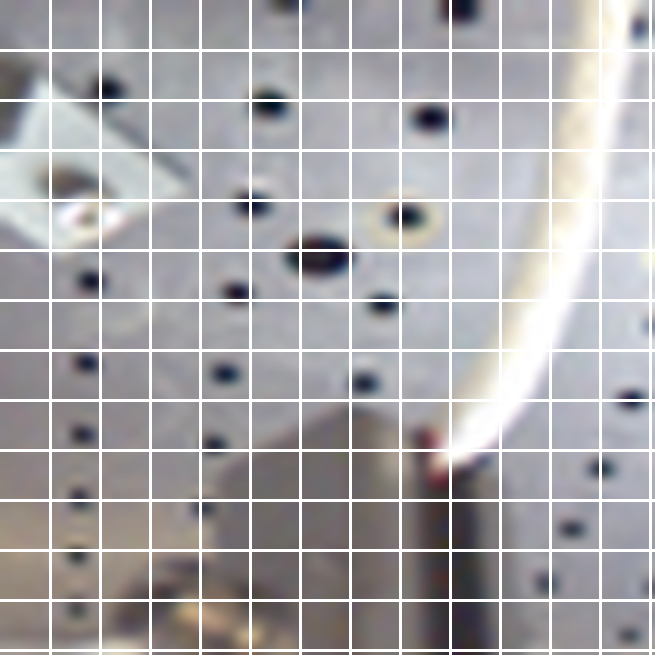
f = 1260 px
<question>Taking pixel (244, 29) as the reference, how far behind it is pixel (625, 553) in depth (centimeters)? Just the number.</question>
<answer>10.6</answer>
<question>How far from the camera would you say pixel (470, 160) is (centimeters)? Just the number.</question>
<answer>25.7</answer>
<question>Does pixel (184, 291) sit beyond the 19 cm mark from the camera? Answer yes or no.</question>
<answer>Yes.</answer>
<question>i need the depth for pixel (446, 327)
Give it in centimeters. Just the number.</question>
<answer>28.8</answer>
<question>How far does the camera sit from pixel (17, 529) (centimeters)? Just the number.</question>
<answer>33.9</answer>
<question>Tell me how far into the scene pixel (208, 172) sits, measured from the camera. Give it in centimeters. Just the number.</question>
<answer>26.0</answer>
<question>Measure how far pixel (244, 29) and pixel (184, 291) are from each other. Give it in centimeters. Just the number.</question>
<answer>6.7</answer>
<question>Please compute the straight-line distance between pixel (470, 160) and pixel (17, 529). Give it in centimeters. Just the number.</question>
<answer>14.9</answer>
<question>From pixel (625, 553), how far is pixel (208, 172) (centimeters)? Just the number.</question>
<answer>15.0</answer>
